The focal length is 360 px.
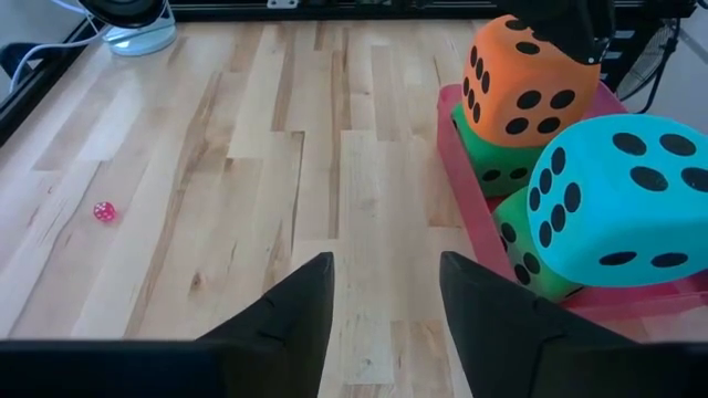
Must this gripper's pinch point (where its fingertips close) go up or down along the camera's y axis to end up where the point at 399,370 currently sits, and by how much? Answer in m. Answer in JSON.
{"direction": "down", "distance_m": 0.111}

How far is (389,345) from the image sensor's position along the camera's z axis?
11.25 inches

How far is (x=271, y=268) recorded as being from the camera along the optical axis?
327 millimetres

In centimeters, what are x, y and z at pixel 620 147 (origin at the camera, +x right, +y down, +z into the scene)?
(14.4, -3.0, 19.4)

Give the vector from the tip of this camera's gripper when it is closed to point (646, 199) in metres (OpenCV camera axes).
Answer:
(0.132, -0.020, 0.065)

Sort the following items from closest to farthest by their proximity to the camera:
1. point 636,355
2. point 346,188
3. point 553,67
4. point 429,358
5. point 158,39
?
1. point 636,355
2. point 553,67
3. point 429,358
4. point 346,188
5. point 158,39

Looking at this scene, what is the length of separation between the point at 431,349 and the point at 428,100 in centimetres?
32.1

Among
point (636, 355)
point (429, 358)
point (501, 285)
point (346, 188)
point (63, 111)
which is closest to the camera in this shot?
point (636, 355)

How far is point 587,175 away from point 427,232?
0.575ft

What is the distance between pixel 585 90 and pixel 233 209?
1.066 ft

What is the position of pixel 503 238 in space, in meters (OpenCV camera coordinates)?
(0.117, 0.029, 0.285)

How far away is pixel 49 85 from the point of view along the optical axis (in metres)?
0.49

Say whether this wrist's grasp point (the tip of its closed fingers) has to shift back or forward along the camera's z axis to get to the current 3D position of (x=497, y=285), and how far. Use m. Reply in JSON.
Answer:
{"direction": "back", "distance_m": 0.029}

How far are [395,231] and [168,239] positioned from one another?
0.723 ft

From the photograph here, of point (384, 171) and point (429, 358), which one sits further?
point (384, 171)

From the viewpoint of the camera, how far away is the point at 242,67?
52.1 centimetres

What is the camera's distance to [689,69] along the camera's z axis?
6.246 ft

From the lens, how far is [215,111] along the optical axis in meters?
0.46

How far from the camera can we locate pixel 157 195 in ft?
1.24

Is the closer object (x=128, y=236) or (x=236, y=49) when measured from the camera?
(x=128, y=236)

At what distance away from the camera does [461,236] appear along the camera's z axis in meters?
0.35

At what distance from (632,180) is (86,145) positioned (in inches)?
20.72

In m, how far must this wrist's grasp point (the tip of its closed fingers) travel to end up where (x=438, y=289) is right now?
0.22

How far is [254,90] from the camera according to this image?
0.49 meters

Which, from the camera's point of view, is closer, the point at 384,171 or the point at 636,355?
the point at 636,355

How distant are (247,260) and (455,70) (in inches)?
15.54

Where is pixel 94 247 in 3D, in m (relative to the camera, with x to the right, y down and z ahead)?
(-0.252, 0.043, 0.340)
